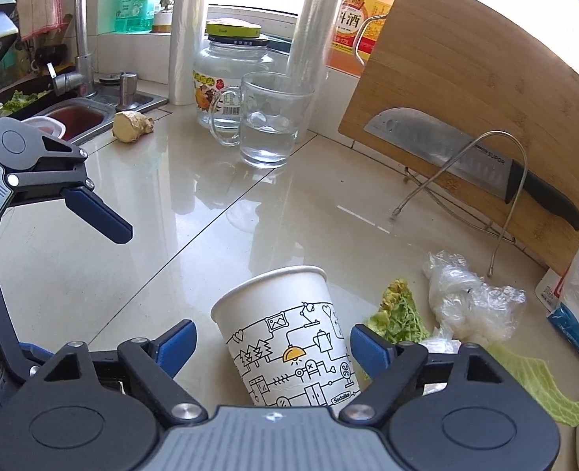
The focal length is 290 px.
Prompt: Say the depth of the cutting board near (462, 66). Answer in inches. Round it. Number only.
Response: 10

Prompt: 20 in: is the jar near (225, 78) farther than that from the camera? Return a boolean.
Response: false

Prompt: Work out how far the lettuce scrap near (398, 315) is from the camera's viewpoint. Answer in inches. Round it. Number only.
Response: 7

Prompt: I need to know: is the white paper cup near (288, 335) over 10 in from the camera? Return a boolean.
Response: false

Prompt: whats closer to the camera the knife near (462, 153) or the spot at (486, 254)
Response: knife near (462, 153)

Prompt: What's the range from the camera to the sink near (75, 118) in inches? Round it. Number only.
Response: 15

